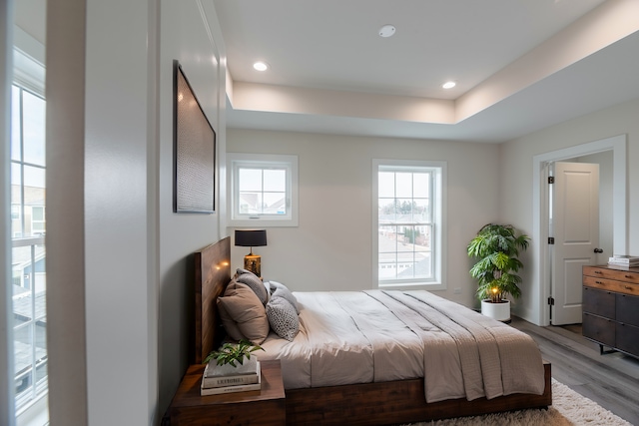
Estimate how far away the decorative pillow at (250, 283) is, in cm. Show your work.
Edge pixels: (236, 270), (268, 298)
True size ≈ 31.5 cm
Size in the image = sqrt((268 - 236)^2 + (298 - 270)^2) = 43 px
Focal length ≈ 290 px
Depth = focal length * true size / size in the image = 290 * 31.5 / 43 = 212.4 cm
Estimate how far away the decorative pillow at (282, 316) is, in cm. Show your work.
Edge pixels: (270, 298), (292, 341)
True size ≈ 31.1 cm
Size in the image = sqrt((292 - 270)^2 + (341 - 298)^2) = 48 px
Depth = focal length * true size / size in the image = 290 * 31.1 / 48 = 187.9 cm
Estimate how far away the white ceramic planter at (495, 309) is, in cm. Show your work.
Edge pixels: (481, 311), (510, 311)
True size ≈ 38.3 cm
Size in the image = 510 - 481 = 29 px
Depth = focal length * true size / size in the image = 290 * 38.3 / 29 = 383.0 cm
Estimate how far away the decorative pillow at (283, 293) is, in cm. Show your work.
Edge pixels: (268, 282), (298, 314)
True size ≈ 36.1 cm
Size in the image = sqrt((298 - 268)^2 + (314 - 282)^2) = 44 px
Depth = focal length * true size / size in the image = 290 * 36.1 / 44 = 237.9 cm
